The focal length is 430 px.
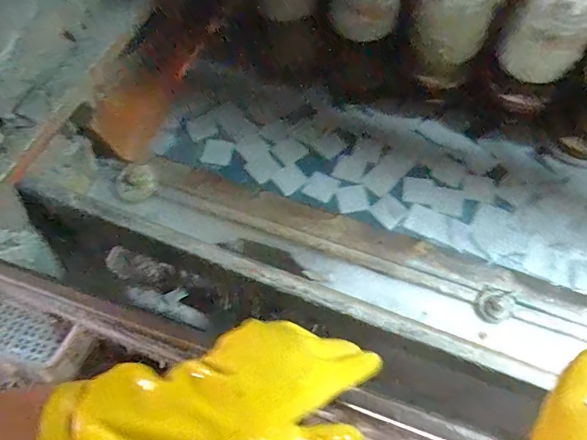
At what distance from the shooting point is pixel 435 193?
684 mm

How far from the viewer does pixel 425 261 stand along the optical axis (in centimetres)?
64.7

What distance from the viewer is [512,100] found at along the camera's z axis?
25.14 inches

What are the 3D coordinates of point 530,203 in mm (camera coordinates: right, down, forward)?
(378, -26, 670)

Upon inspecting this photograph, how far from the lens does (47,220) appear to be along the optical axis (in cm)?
65.3

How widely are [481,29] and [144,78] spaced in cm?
49.4

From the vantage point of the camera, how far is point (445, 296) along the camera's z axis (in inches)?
24.68

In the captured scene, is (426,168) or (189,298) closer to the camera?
(426,168)

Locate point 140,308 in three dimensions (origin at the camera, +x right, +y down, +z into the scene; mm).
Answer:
(-343, 200, 996)

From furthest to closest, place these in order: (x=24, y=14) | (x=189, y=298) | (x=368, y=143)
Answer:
(x=189, y=298) > (x=368, y=143) > (x=24, y=14)

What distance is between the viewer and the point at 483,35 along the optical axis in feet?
1.95

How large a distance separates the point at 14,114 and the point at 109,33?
0.619ft

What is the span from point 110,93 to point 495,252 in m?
0.63

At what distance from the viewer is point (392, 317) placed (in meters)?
0.50

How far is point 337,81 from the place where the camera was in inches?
28.60

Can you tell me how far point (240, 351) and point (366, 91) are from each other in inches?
20.57

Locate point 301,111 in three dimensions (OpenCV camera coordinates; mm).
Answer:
(14, -191, 762)

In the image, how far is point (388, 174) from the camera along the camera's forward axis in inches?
27.60

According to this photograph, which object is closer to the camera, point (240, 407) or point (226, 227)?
point (240, 407)

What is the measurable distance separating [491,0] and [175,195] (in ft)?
1.80

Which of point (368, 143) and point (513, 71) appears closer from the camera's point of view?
point (513, 71)

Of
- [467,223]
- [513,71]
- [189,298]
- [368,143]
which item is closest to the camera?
[513,71]

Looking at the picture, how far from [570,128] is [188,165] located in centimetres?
62.4
